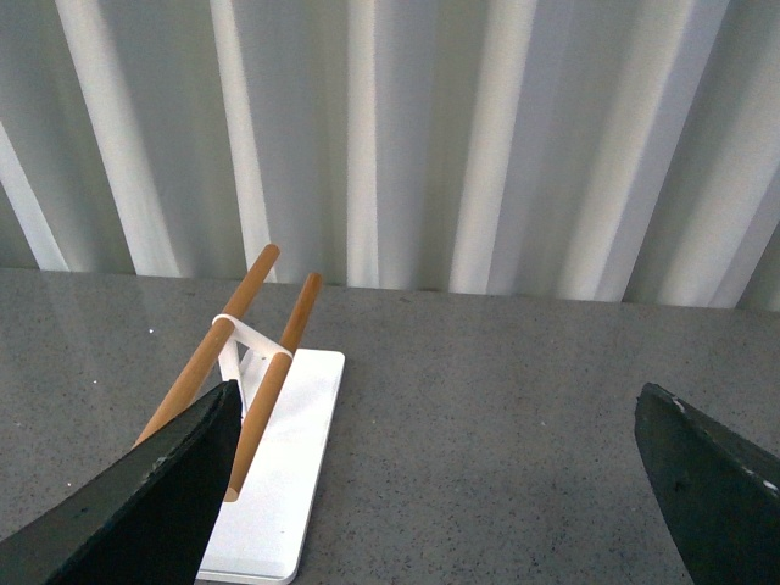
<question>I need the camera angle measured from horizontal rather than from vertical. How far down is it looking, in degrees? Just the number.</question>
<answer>30</answer>
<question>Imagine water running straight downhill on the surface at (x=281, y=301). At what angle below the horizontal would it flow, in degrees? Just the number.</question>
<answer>0</answer>
